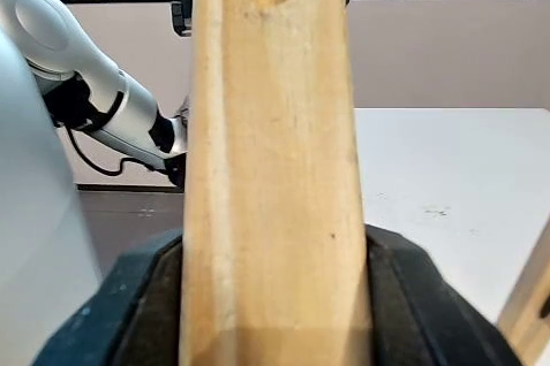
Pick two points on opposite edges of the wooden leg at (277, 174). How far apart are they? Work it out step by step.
True span ≈ 4.1 cm
Endpoints: (187, 174), (358, 174)
Span in pixels = 358 - 187 = 171 px
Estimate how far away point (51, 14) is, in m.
0.289
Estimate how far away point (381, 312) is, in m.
0.071
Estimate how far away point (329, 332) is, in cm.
7.2
